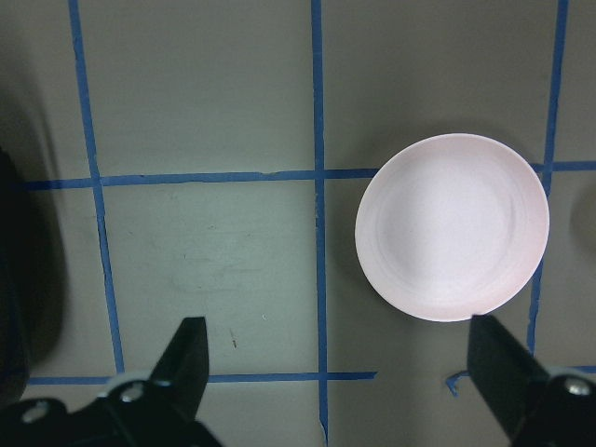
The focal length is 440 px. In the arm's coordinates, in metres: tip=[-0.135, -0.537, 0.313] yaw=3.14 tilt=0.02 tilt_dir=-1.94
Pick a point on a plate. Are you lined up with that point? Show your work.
Plate: pixel (452, 219)
Spot straight below the gripper: (321, 202)
Gap right in the picture: about 0.140 m
Gap up in the picture: about -0.020 m
Picture right, in the arm's axes = (cos(yaw), sin(yaw)) = (cos(3.14), sin(3.14)) = (-1.000, 0.002)
Picture up, in the arm's axes = (-sin(yaw), cos(yaw)) = (-0.002, -1.000)
Move = gap right * picture right + gap up * picture up = 0.140 * (-1.000, 0.002) + (-0.020) * (-0.002, -1.000) = (-0.140, 0.020) m
Goal = tip + move = (-0.135, -0.537) + (-0.140, 0.020) = (-0.275, -0.517) m
Distance to move = sqrt((-0.140)^2 + 0.020^2) = 0.141 m
Lined up (within 0.02 m)? 0.141 >= 0.02, so no
